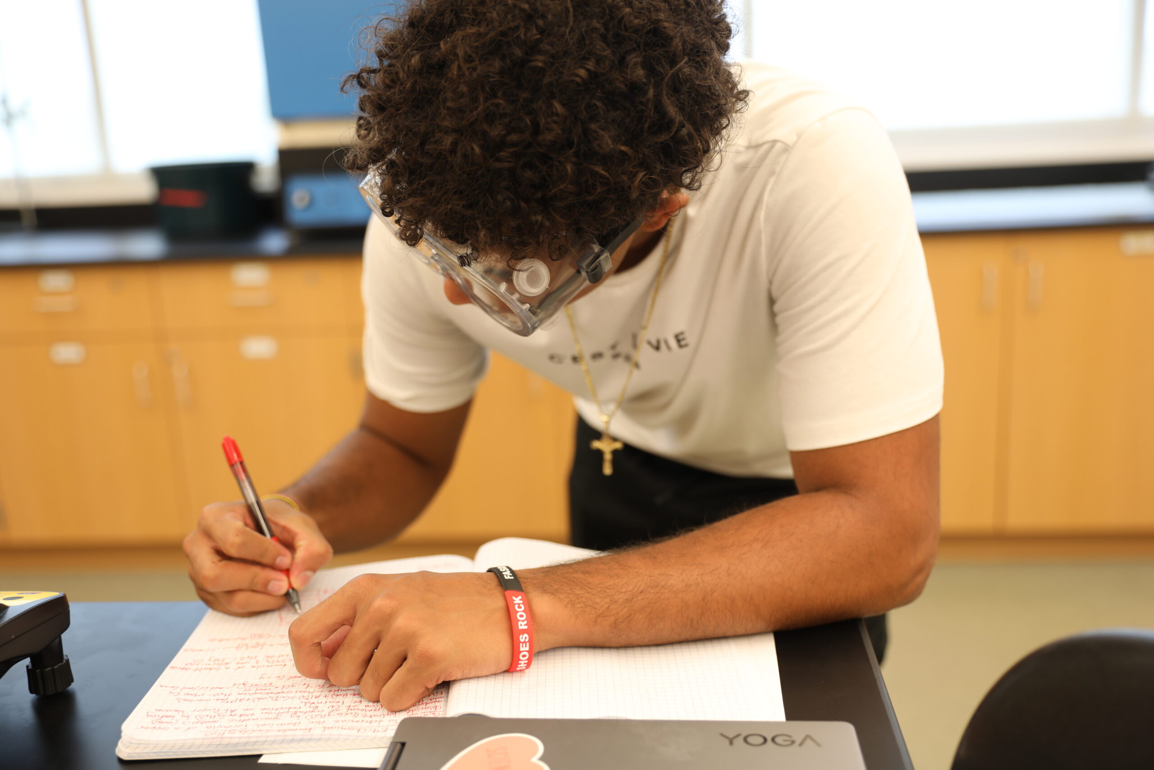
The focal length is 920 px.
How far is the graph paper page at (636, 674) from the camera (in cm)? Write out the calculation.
Endpoints: (451, 683), (781, 683)
Physical size ≈ 25.2 cm
Size in the image = 781 - 451 = 330 px
Distance from the camera = focal length * physical size / size in the image = 920 * 25.2 / 330 = 70.3 cm
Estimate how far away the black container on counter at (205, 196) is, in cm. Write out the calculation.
Endpoints: (156, 202), (256, 202)
Physical size ≈ 30.6 cm
Size in the image = 256 - 156 = 100 px
Distance from the camera = focal length * physical size / size in the image = 920 * 30.6 / 100 = 281.5 cm
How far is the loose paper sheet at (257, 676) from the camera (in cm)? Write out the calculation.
Endpoints: (122, 723), (446, 703)
Physical size ≈ 24.6 cm
Size in the image = sqrt((446 - 122)^2 + (723 - 703)^2) = 325 px
Distance from the camera = focal length * physical size / size in the image = 920 * 24.6 / 325 = 69.6 cm
